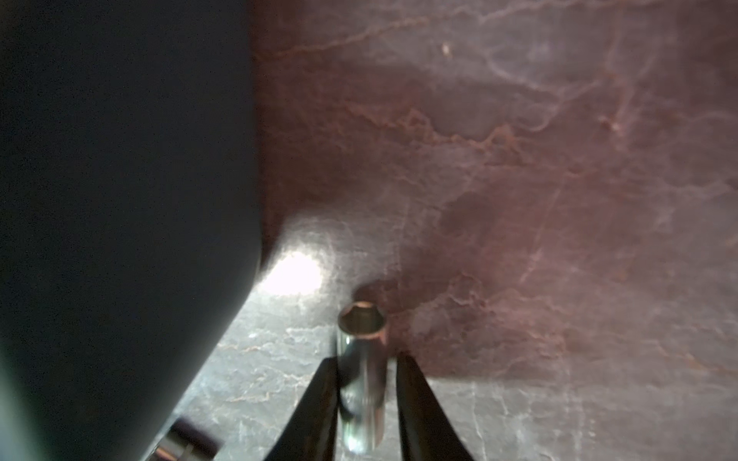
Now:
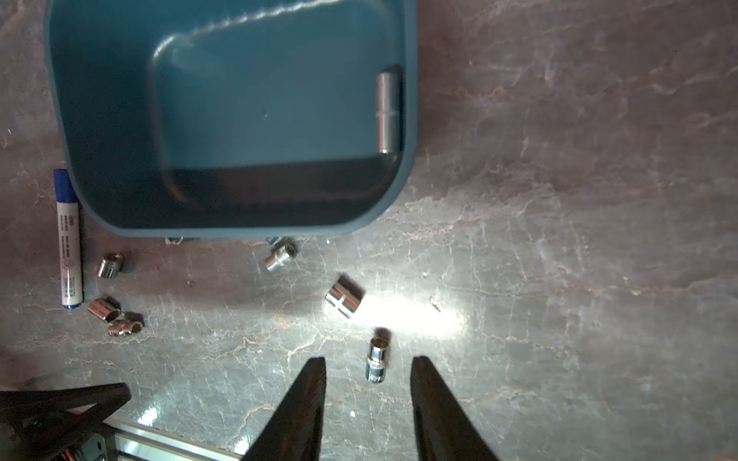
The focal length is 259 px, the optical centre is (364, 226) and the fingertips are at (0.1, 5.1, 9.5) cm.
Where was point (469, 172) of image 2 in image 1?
[415, 295]
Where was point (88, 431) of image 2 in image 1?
out of view
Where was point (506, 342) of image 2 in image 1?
out of view
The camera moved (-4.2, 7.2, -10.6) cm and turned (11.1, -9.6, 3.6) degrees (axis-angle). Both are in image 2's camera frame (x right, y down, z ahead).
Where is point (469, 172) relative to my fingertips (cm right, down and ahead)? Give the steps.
In image 1: (415, 295)
Lens distortion: small
With the camera's turn undone = (415, 295) rotated by (-11.1, 9.6, -3.6) degrees = (475, 353)
Parallax in y = 353 - 172 = 181 px
Pixels from centre = 353 - 226 = 127 px
Depth = (focal length × move down - pixels from centre × move ahead) / parallax = (259 × 7.2 - 127 × (-10.6)) / 181 = (1864.8 - (-1346.2)) / 181 = 3211 / 181 = 17.7 cm
Right of the camera ≈ 7.2 cm
Down from the camera ≈ -3.4 cm
From the fingertips = (right, down, depth) - fingertips = (7.2, -3.4, 17.7) - (0.1, 5.1, 9.5) = (7.1, -8.5, 8.2) cm
Is that point where the fingertips would close? no
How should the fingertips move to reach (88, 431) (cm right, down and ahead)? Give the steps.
In image 1: out of view, so can't triangulate
Estimated depth ≈ 17.4 cm
Right of the camera ≈ -18.5 cm
Down from the camera ≈ 12.9 cm
From the fingertips = (right, down, depth) - fingertips = (-18.5, 12.9, 17.4) - (0.1, 5.1, 9.5) = (-18.6, 7.8, 7.9) cm
Is that point where the fingertips would close? no
